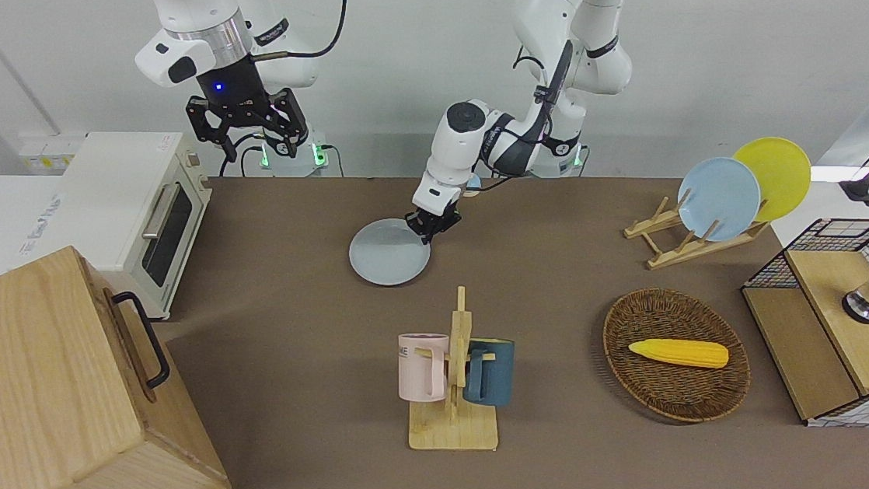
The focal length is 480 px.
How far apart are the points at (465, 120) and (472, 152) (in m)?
0.059
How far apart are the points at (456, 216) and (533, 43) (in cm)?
37.7
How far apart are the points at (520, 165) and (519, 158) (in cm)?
1.5
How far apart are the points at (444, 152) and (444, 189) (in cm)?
8.2
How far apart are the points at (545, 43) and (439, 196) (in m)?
0.326
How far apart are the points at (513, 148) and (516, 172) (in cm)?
5.0
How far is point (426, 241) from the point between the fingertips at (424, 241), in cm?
1.9
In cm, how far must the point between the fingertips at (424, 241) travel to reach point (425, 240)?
2.3
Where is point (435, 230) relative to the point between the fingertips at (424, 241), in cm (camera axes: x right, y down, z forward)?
2.5, -2.2, -4.4
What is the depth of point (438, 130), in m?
0.849
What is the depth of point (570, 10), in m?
0.825
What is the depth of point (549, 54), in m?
0.839
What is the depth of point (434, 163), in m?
0.895
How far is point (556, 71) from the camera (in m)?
0.848
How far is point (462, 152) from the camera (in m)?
0.844
